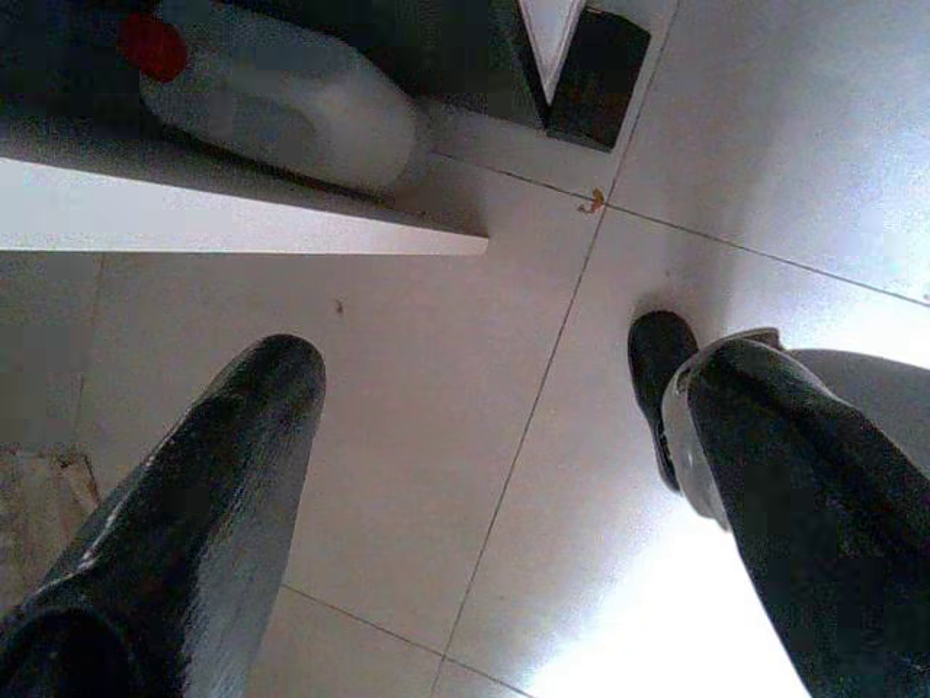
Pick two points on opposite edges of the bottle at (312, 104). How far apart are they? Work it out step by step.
Real size: about 27.9 cm
Opposite edges: (118, 43), (428, 141)
Size in pixels = sqrt((428 - 118)^2 + (141 - 43)^2) = 325 px
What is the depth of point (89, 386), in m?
0.802
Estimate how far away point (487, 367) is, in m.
0.662
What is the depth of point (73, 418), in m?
0.812
